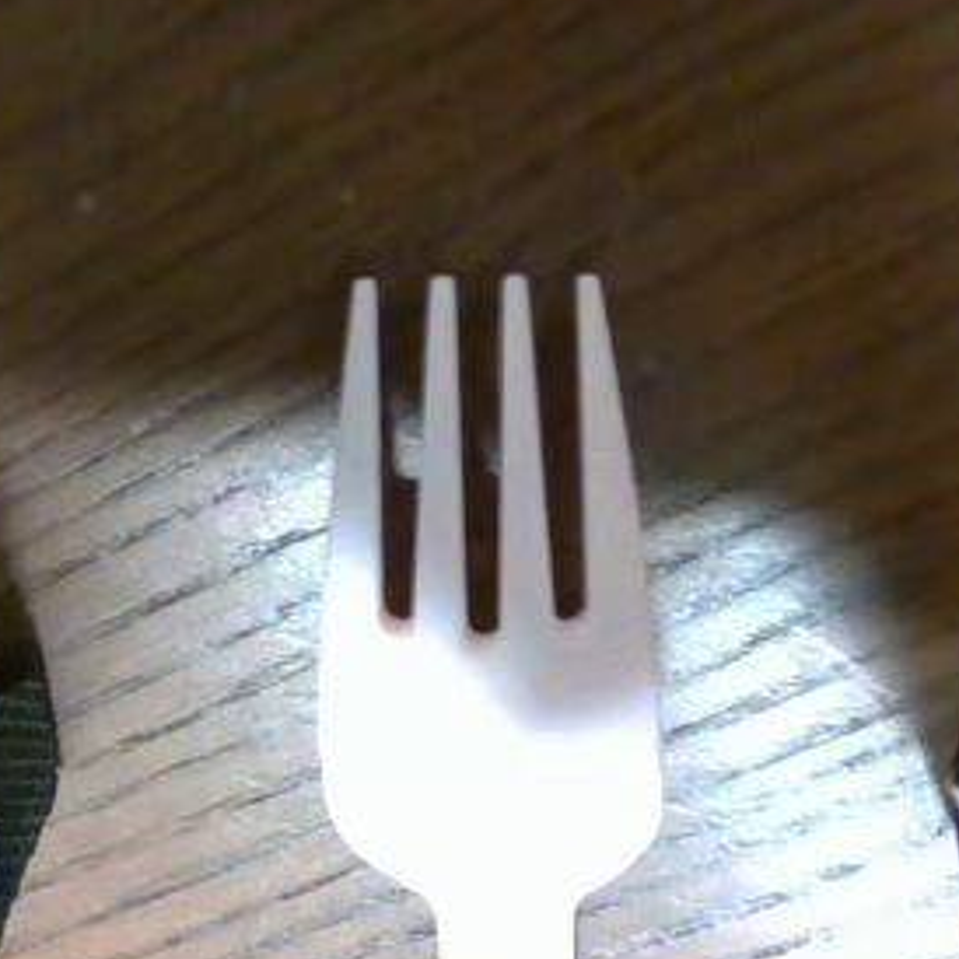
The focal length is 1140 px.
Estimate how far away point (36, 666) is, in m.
0.093
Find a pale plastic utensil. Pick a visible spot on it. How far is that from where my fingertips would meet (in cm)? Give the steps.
Where the fingertips would meet: pixel (494, 761), depth ≈ 9.5 cm
Pale plastic utensil: pixel (488, 729), depth ≈ 8.6 cm
Ahead = object depth − fingertip depth = 8.6 − 9.5 = -0.9 cm
Right of the fingertips ≈ 0.0 cm
Down from the fingertips ≈ -0.6 cm
Straight-line distance = √(ahead² + right² + down²) = √((-0.9)² + 0.0² + (-0.6)²) = 1.1 cm
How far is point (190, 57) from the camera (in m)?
0.074
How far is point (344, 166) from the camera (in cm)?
7.7
